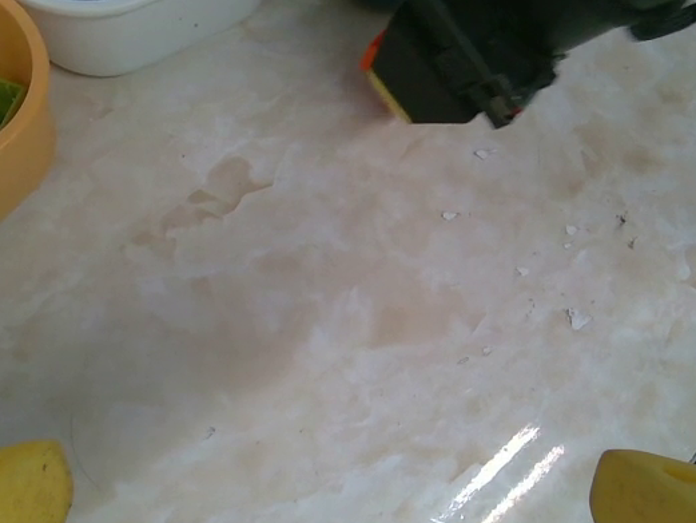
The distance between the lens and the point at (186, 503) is 22.8 cm.
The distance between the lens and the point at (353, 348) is 27.1 cm.
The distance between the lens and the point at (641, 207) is 35.2 cm.
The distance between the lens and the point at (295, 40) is 32.6 cm.
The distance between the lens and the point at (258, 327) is 26.2 cm.
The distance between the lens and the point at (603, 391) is 29.9 cm.
